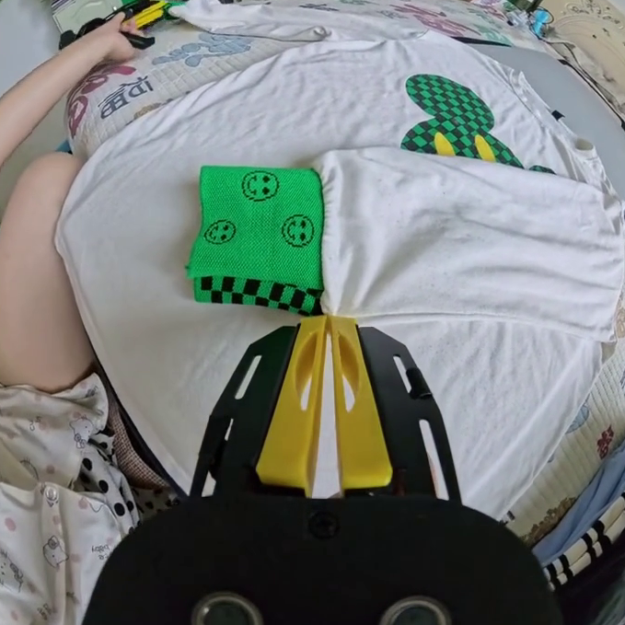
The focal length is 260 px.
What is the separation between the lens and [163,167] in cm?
38.7

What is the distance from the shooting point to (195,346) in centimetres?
35.8

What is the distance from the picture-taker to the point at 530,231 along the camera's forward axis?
1.242 feet

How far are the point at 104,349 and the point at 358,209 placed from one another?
478mm

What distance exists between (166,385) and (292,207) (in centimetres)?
32.2

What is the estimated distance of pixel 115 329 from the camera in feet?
1.183

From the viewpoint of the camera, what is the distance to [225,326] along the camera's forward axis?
0.363m

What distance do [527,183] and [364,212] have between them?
390mm

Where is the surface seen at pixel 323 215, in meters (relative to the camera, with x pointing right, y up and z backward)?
(0.015, 0.140, -0.362)

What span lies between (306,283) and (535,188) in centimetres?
53.0

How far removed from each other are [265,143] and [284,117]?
0.073 metres

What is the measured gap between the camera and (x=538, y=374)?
34.6 cm

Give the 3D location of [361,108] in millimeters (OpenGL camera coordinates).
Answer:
(92, 404, -417)

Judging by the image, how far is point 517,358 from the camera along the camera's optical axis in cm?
34.8

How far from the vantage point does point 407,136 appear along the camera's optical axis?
42.0cm

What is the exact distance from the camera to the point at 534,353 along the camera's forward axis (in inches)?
13.79

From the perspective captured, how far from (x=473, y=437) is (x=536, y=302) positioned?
0.265 metres

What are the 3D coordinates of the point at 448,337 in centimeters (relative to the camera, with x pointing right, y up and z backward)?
(20.1, -3.5, -34.9)
